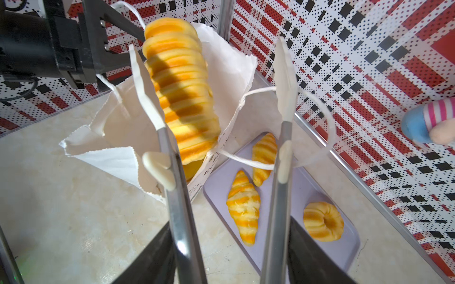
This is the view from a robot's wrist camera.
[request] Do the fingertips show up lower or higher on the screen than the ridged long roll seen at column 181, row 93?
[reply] lower
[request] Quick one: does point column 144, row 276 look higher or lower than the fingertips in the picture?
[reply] lower
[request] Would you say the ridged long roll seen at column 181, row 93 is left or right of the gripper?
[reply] left
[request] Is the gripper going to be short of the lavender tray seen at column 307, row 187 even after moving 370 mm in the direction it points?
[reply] nope
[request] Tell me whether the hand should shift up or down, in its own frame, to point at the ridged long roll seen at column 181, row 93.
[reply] up
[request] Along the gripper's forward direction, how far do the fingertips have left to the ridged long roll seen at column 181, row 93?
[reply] 7.8 cm
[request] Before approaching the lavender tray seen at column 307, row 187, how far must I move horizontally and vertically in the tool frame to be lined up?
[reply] 22.6 cm to the right, 23.4 cm down
